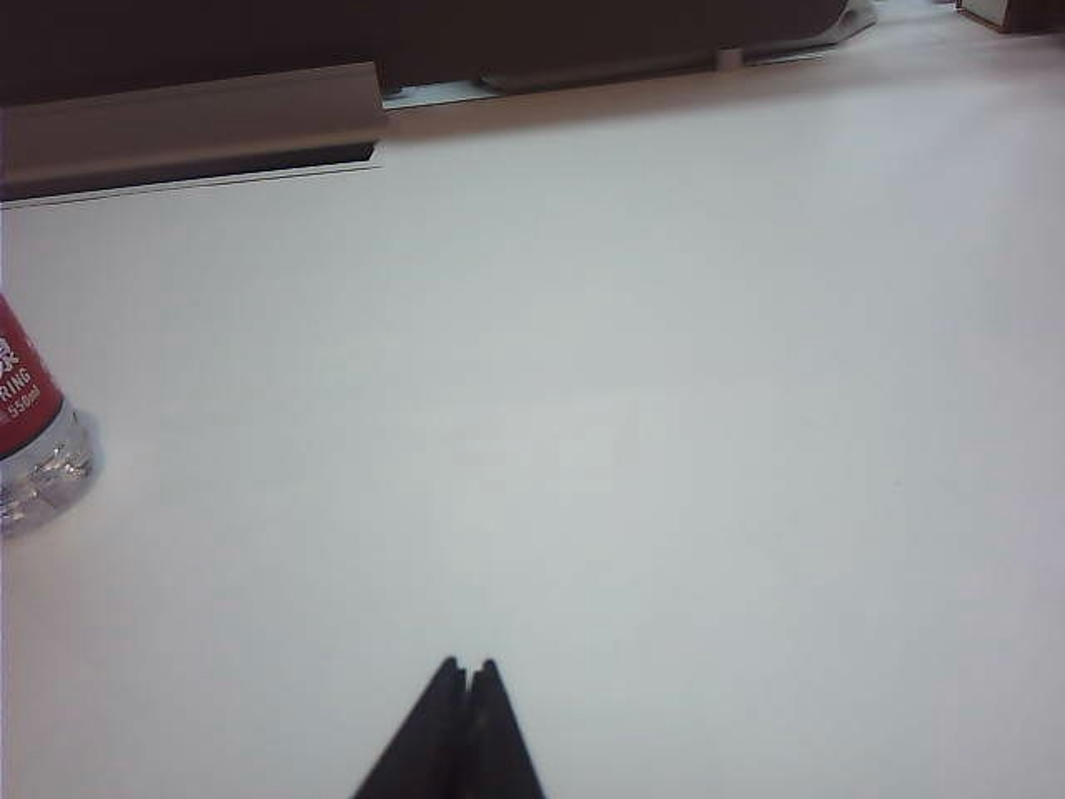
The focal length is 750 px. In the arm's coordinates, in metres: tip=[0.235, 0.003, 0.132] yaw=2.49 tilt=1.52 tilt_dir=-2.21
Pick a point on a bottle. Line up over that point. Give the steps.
Bottle: pixel (30, 436)
Where the gripper would land: below the image
Error right in the image: about -0.214 m
Error up in the image: about 0.183 m
Image right, in the arm's axes = (cos(yaw), sin(yaw)) = (cos(2.49), sin(2.49)) = (-0.795, 0.606)
Image up, in the arm's axes = (-sin(yaw), cos(yaw)) = (-0.606, -0.795)
Move = error right * image right + error up * image up = -0.214 * (-0.795, 0.606) + 0.183 * (-0.606, -0.795) = (0.059, -0.275) m
Target = tip + move = (0.235, 0.003) + (0.059, -0.275) = (0.294, -0.272) m
Distance to move = sqrt(0.059^2 + (-0.275)^2) = 0.281 m
Lined up to begin with (within 0.02 m)? 0.281 >= 0.02, so no
